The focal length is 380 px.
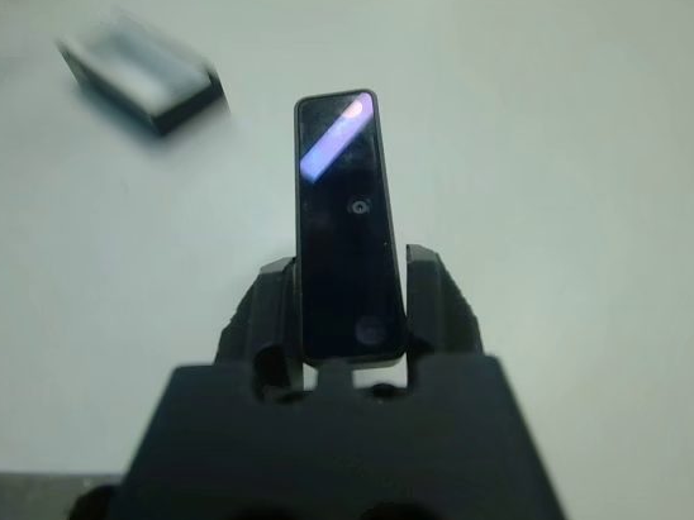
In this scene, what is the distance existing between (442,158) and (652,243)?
0.11 metres

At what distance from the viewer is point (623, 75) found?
24.7cm

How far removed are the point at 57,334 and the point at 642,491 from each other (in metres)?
0.24

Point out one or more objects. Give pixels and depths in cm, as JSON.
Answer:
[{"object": "box", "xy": [143, 74], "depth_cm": 23.0}]

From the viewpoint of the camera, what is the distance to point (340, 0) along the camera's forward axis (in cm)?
31.1

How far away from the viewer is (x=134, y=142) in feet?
0.75

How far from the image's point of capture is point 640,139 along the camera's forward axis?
21.6 centimetres

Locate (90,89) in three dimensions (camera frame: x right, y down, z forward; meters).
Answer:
(-0.169, -0.112, 0.249)

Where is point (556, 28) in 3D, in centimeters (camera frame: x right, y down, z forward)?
(15.2, -16.8, 27.8)

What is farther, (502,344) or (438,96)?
(438,96)

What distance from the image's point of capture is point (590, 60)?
10.12 inches

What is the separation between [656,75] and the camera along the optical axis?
9.70 inches

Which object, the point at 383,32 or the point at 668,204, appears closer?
the point at 668,204

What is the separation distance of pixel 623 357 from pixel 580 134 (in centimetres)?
13.3

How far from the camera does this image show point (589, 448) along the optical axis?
0.441 feet

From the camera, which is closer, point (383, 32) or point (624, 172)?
point (624, 172)

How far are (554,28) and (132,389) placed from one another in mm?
349

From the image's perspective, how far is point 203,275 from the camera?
181 millimetres
